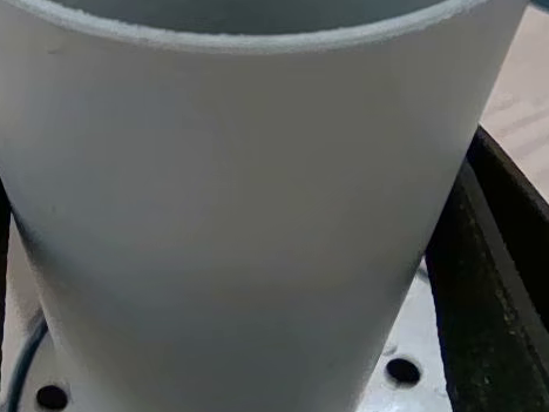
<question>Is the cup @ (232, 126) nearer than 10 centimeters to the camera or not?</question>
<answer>Yes.</answer>
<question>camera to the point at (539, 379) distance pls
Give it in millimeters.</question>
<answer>92 millimeters.</answer>
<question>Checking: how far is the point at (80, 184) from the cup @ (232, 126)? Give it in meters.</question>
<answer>0.023 meters.</answer>
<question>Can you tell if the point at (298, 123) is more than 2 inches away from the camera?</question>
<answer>Yes.</answer>
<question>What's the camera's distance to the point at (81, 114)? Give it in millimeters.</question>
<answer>75 millimeters.</answer>
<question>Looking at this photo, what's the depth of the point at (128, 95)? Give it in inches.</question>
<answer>2.8 inches.</answer>
